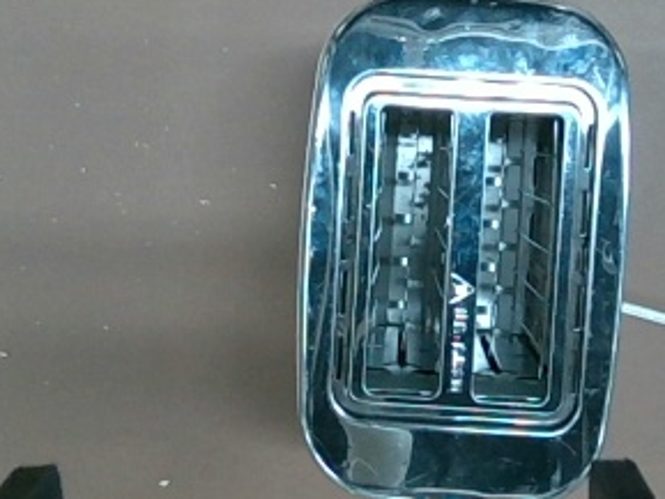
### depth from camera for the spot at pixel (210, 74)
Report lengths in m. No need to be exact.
Approx. 0.60m

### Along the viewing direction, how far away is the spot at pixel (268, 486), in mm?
Approx. 634mm

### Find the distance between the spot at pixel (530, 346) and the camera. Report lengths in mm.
Approx. 484mm

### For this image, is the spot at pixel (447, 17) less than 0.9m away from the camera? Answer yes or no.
Yes

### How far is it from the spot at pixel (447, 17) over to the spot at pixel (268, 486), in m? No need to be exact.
Approx. 0.37m

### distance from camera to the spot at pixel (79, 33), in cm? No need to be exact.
Approx. 61cm

